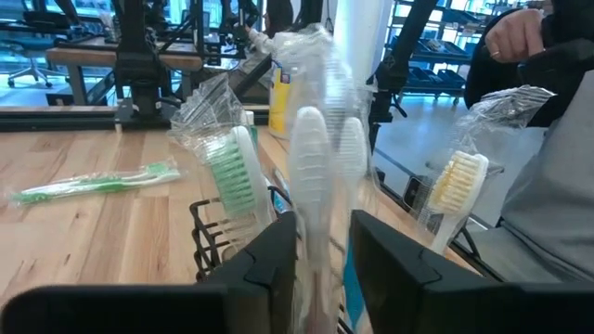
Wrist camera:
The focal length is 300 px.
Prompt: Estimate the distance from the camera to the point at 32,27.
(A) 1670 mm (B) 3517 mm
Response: (B) 3517 mm

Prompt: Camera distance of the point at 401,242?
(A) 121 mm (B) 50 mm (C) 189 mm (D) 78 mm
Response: (D) 78 mm

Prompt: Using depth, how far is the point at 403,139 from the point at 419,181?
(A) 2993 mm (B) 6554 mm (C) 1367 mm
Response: (A) 2993 mm

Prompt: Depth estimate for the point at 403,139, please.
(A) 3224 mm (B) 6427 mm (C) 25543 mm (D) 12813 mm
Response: (A) 3224 mm

